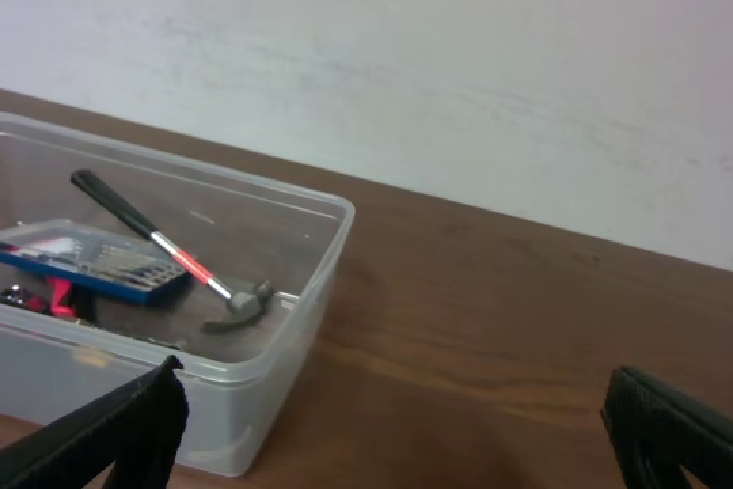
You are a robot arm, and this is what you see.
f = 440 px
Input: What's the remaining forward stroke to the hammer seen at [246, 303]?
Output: 221 mm.
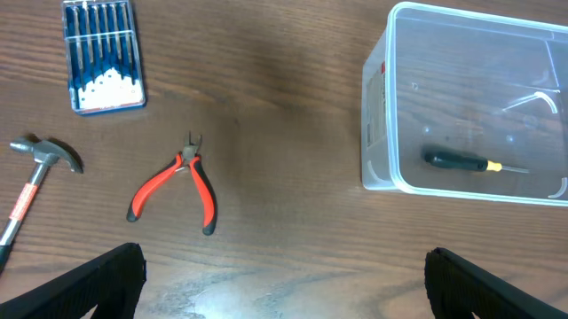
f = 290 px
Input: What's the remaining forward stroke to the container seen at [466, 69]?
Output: 323 mm.
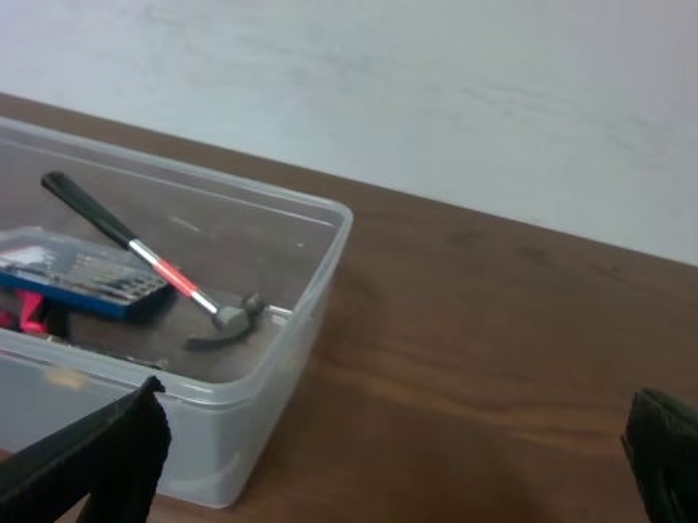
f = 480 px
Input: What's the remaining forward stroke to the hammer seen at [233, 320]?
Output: 219 mm.
